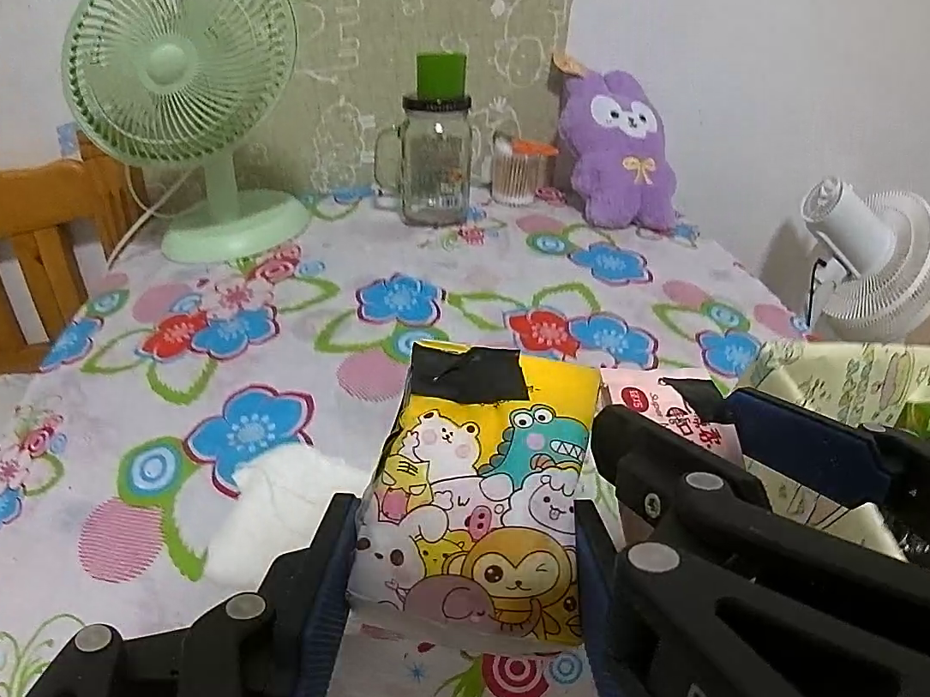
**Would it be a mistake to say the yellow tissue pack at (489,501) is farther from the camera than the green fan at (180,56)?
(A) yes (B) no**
A

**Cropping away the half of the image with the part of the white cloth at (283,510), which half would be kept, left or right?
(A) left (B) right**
B

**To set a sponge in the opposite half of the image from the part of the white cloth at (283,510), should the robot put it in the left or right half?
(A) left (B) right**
B

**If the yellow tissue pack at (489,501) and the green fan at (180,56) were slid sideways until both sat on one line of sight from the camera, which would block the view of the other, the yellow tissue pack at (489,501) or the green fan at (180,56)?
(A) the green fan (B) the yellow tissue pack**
B

